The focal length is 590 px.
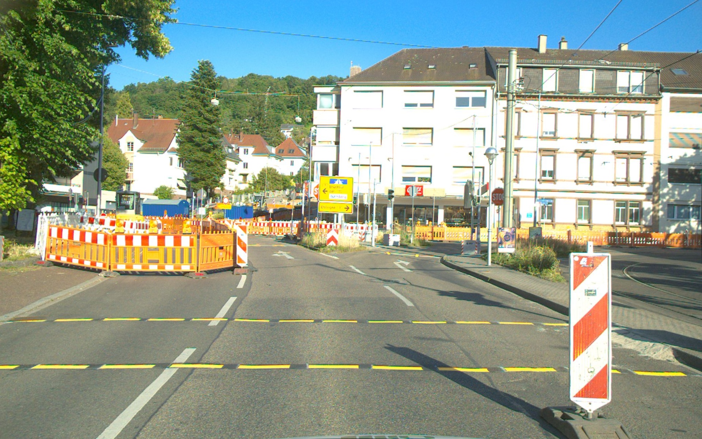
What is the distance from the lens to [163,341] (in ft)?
23.4

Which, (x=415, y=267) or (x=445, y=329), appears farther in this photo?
(x=415, y=267)

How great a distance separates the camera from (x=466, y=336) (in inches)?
309

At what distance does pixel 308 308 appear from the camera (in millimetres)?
10135

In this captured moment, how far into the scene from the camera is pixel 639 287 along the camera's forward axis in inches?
621

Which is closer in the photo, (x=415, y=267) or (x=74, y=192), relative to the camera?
(x=415, y=267)

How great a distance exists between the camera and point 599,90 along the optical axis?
47.6 m

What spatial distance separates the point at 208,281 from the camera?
557 inches

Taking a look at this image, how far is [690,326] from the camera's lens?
8.69m

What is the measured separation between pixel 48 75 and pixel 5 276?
575 centimetres

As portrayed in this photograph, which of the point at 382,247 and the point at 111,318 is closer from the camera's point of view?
the point at 111,318

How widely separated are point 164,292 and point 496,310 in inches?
260

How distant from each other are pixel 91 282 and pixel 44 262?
316cm

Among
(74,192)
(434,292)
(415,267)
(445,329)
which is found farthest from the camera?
(74,192)

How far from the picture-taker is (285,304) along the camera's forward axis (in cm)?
1060

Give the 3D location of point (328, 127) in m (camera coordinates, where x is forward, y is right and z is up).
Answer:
(50.86, -2.39, 7.28)

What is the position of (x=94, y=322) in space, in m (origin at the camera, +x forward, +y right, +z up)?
(8.47, -3.77, -1.46)

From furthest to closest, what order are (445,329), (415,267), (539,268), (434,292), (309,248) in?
1. (309,248)
2. (415,267)
3. (539,268)
4. (434,292)
5. (445,329)

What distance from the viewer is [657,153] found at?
4760cm

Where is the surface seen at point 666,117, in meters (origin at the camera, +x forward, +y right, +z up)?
(47.66, 24.98, 7.53)

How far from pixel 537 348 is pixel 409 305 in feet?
11.7

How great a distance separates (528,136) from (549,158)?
7.91 ft

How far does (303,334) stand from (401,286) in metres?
6.20
